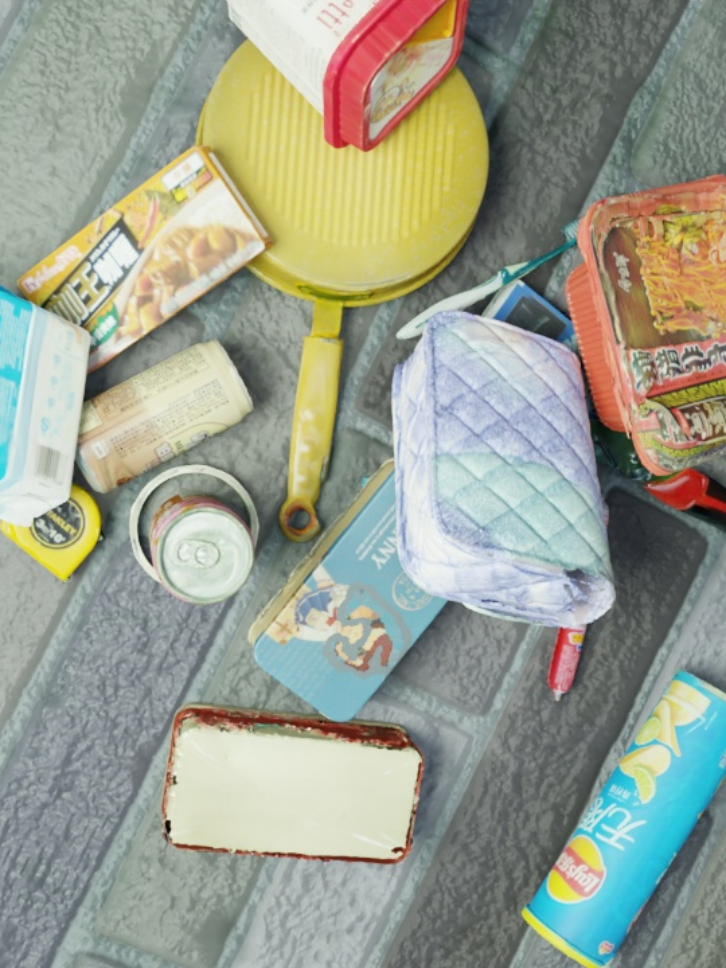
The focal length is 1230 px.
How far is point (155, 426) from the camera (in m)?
0.774
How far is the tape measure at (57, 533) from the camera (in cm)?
80.7
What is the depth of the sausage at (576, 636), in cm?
89.2
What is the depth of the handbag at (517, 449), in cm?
78.2
